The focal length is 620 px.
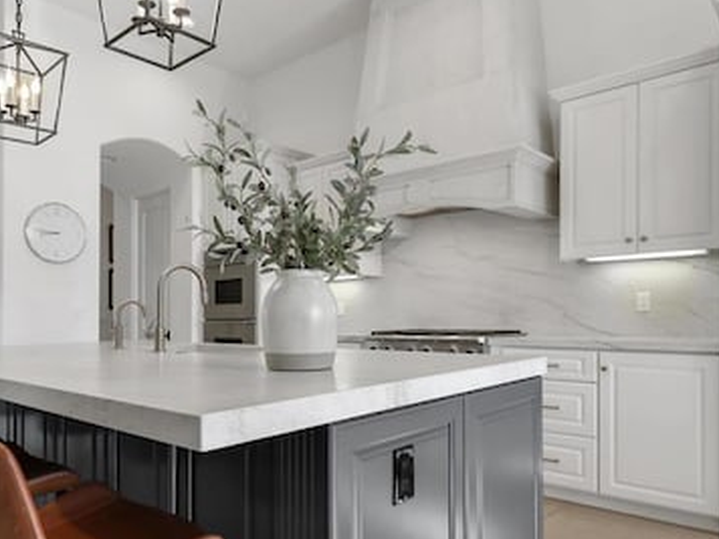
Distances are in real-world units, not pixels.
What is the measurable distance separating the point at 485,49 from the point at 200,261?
3.14 metres

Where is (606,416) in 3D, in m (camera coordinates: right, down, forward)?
(1.28, 0.79, 3.43)

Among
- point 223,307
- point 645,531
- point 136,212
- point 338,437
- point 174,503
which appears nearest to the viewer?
point 338,437

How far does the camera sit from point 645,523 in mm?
3278

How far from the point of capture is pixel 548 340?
3.65 meters

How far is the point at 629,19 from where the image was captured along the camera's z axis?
13.9 feet

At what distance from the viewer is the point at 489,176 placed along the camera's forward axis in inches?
157

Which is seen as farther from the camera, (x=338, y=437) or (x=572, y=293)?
(x=572, y=293)

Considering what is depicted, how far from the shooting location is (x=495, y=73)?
4192mm

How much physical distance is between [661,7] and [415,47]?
1.51 m

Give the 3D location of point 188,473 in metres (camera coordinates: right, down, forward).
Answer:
(-0.43, 0.51, 1.47)

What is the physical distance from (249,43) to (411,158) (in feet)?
7.47

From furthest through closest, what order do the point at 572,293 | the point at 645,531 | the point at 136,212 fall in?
1. the point at 136,212
2. the point at 572,293
3. the point at 645,531

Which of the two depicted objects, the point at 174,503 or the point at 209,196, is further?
the point at 209,196

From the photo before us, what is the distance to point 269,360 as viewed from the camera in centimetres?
160

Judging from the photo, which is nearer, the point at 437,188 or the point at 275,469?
the point at 275,469

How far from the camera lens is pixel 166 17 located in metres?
1.87

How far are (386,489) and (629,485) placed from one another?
2.50 metres

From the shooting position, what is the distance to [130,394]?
1.11 m

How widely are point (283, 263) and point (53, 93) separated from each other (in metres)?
4.08

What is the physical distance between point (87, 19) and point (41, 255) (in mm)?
1998

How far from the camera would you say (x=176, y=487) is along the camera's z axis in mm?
1502

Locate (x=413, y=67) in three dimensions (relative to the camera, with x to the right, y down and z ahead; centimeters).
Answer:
(35, -145, 468)
